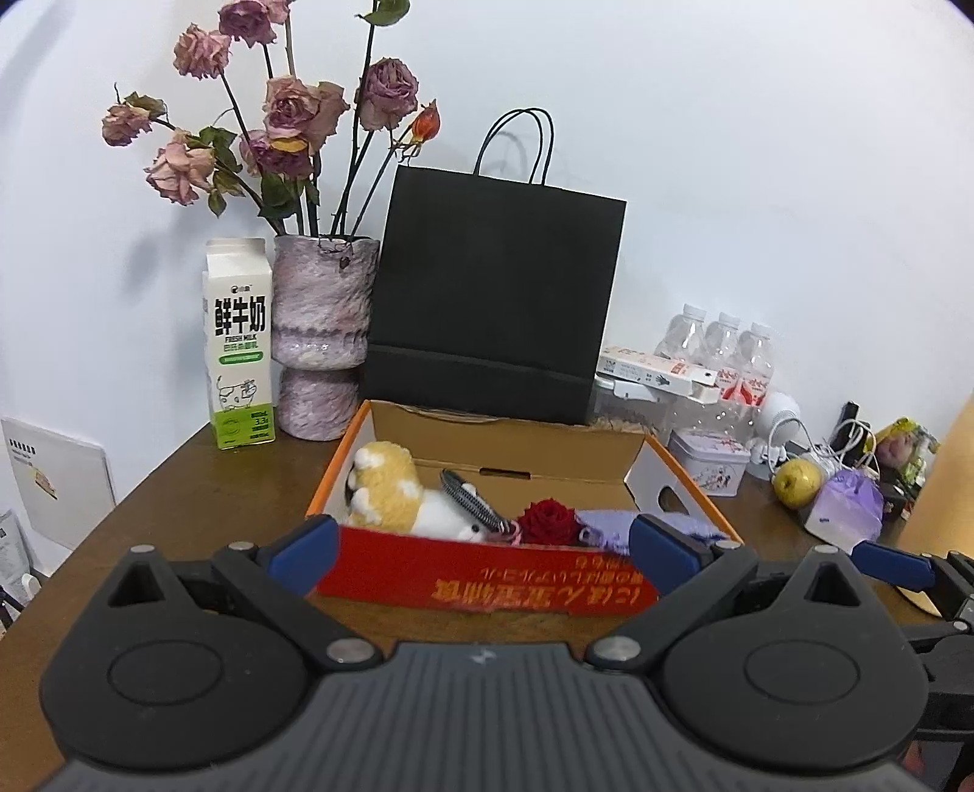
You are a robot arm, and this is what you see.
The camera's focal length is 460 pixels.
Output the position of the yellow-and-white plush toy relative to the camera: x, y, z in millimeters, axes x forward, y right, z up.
(342, -72, -68)

